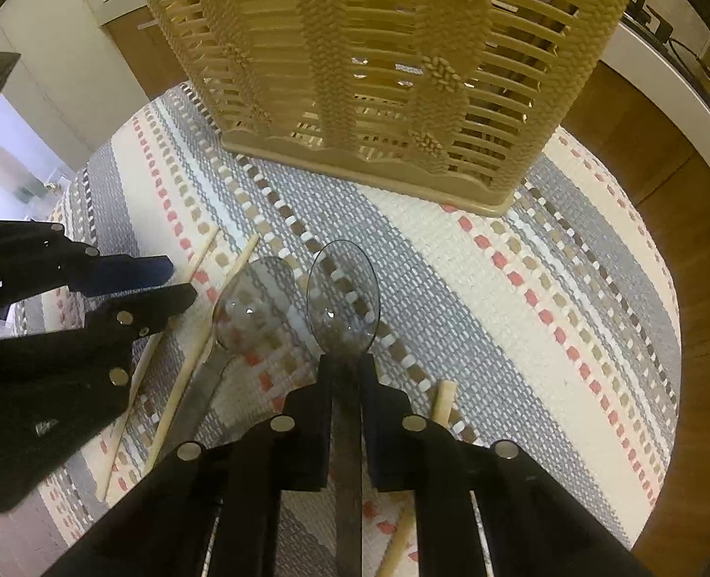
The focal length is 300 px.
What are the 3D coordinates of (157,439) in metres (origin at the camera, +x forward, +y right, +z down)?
(0.119, -0.104, 0.080)

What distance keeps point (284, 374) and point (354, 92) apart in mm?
124

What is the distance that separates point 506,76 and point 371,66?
4.8 cm

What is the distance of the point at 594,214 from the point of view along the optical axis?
0.477 feet

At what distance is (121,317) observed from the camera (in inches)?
3.66

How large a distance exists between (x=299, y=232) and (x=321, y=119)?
0.057 metres

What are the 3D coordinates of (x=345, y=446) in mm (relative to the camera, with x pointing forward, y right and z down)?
(121, -4, 70)

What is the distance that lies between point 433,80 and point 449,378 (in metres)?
0.120

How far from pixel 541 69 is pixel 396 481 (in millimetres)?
130

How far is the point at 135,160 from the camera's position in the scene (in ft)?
0.584

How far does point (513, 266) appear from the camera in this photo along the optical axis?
138 mm

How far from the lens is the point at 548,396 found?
0.388 feet

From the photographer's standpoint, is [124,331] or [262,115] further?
[262,115]

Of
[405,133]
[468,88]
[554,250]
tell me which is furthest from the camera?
[554,250]

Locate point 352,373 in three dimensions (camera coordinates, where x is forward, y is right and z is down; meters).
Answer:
(0.128, -0.001, 0.037)

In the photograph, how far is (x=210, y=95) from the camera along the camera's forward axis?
0.406 feet

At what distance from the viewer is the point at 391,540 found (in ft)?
0.337

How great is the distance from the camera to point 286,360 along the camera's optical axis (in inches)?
5.14

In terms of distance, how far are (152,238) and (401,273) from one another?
0.150 meters

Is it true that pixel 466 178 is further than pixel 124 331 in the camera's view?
Yes

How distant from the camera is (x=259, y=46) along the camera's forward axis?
3.38 inches

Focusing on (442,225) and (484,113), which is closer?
(484,113)

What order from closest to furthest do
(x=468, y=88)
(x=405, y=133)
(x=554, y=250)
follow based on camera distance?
1. (x=468, y=88)
2. (x=405, y=133)
3. (x=554, y=250)
